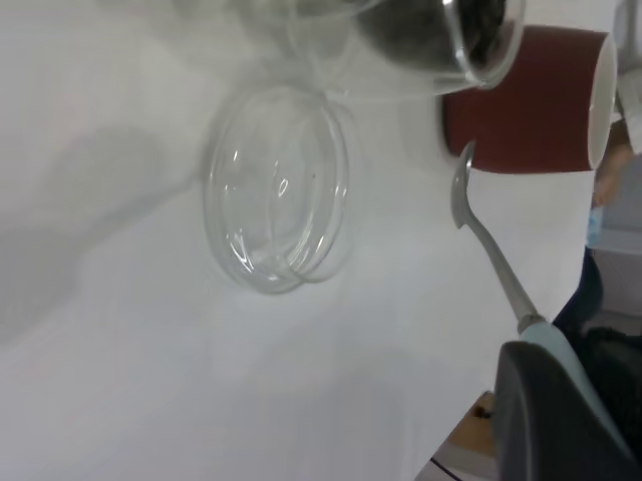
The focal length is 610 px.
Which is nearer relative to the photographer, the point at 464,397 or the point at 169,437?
the point at 169,437

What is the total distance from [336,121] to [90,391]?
0.163 meters

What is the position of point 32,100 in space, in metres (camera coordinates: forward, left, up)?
(0.166, 0.079, 0.039)

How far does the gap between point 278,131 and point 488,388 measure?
16.37 inches

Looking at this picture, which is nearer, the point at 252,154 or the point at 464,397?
the point at 252,154

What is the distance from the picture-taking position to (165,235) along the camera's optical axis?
0.211 meters

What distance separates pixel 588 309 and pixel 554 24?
58.4cm

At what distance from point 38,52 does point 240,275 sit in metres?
0.112

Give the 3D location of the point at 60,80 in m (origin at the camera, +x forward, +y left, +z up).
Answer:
(0.172, 0.074, 0.046)

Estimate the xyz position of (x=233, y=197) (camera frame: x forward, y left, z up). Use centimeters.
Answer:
(23.7, 3.7, 1.9)

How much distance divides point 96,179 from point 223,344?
89 mm

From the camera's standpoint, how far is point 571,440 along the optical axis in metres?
0.091

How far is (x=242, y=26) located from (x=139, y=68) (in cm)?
5.1

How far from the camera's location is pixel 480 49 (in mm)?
235

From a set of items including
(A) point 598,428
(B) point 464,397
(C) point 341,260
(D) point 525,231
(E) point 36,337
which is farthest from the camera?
(D) point 525,231

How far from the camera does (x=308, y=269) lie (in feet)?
0.955

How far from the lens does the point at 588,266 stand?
1005mm

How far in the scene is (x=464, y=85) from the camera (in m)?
0.235

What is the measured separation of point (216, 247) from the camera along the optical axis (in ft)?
0.765

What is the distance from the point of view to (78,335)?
0.619 ft

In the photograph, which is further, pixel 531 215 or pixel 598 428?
pixel 531 215

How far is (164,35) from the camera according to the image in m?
0.199

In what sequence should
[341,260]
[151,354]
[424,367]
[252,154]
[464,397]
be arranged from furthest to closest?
1. [464,397]
2. [424,367]
3. [341,260]
4. [252,154]
5. [151,354]
